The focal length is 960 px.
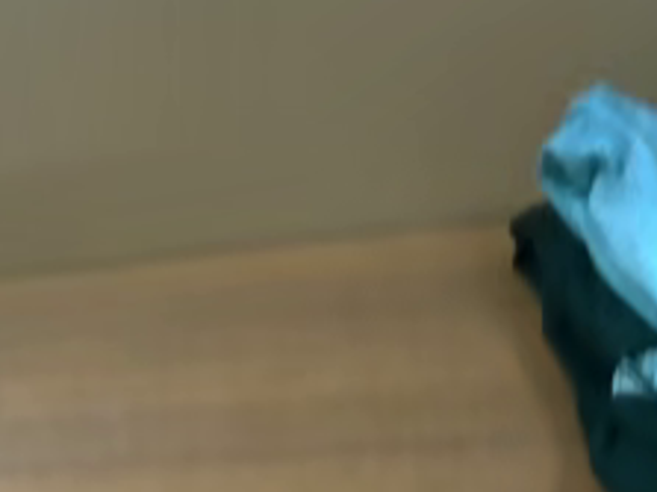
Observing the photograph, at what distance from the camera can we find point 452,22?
1.867ft

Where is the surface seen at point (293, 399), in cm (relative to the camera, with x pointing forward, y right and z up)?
(48.5, -1.8, -7.9)

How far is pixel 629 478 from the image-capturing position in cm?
35.3

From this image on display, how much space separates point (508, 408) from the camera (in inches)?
17.66

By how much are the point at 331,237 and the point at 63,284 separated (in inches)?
7.43

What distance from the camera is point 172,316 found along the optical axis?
0.59m

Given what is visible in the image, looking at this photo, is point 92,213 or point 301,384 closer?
point 301,384

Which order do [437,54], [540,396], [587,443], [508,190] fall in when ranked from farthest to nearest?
[508,190], [437,54], [540,396], [587,443]

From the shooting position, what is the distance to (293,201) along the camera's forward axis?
2.081ft

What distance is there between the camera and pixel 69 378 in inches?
21.29

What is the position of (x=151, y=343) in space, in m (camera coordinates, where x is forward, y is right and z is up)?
(0.562, -0.105, -0.058)

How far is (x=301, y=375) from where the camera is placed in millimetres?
504

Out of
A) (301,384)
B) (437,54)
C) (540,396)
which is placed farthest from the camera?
(437,54)

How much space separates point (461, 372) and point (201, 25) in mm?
260

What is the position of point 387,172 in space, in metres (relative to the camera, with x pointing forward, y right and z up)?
(0.621, 0.037, 0.047)

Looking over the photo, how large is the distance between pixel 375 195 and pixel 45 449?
26.8 cm

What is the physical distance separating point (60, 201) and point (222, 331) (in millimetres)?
165

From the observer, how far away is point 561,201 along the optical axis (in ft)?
1.65

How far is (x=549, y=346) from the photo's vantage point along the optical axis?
1.599 feet

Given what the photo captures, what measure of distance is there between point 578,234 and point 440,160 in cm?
14.6

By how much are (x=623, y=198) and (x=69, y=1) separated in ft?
1.12

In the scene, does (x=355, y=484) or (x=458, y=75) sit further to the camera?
(x=458, y=75)
